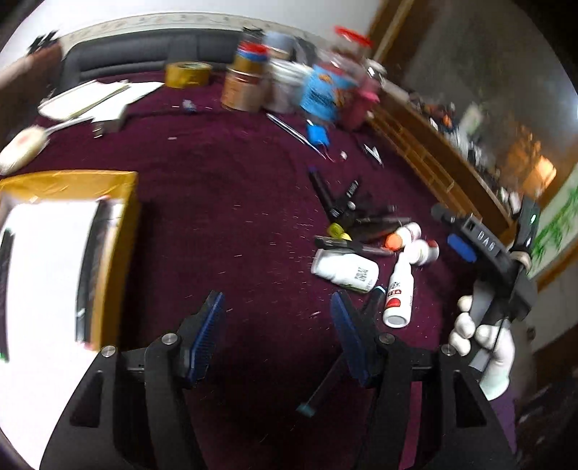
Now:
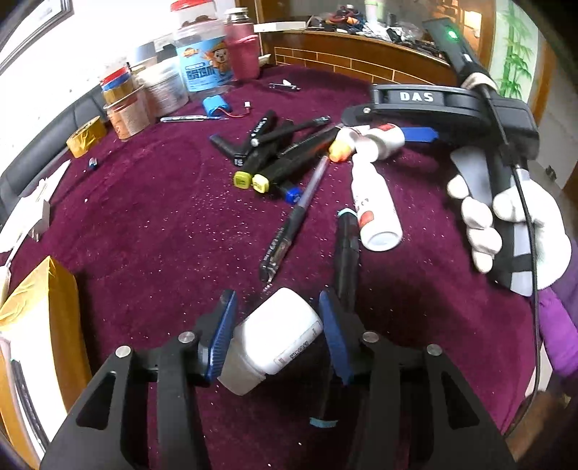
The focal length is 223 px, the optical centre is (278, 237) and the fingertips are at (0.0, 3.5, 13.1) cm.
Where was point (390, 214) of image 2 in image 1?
[408, 307]
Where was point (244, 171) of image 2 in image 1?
[339, 224]
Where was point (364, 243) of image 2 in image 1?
[383, 317]
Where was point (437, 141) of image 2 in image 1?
[471, 264]
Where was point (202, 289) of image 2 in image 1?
[270, 289]
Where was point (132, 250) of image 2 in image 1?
[214, 220]
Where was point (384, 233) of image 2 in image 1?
[399, 317]
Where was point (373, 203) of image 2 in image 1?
[402, 296]
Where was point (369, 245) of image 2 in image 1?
[385, 320]
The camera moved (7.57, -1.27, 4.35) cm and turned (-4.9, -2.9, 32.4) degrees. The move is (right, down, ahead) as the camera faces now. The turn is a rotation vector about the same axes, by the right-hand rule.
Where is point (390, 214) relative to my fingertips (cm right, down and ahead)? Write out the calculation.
In image 1: (408, 307)
Lens distortion: too large to triangulate
Depth: about 13.7 cm
Right of the camera: about 7.6 cm
Down from the camera: about -1.6 cm
Offset = (right, down, depth) - fingertips = (7.6, -1.6, 13.7) - (0.0, 3.5, 13.1) = (7.6, -5.1, 0.6) cm
Between the fingers? no
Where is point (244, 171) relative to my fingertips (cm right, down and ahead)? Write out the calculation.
In image 1: (339, 224)
Lens distortion: small
Without the rotation = (339, 224) rotated by (4.9, 2.9, -32.4) degrees = (329, 171)
Shift in x = 329 - 244 = 85 px
Pixels from centre = 329 - 278 = 51 px
Depth = (focal length * move right - pixels from centre * move ahead) / shift = (223 * 7.57 - 51 * 4.35) / 85 = (1688.11 - 221.85) / 85 = 1466.26 / 85 = 17.3 cm
Right of the camera: about -2.7 cm
Down from the camera: about -5.4 cm
Offset = (right, down, depth) - fingertips = (-2.7, -5.4, 17.3) - (0.0, 3.5, 13.1) = (-2.7, -8.9, 4.2) cm
Between the fingers? no
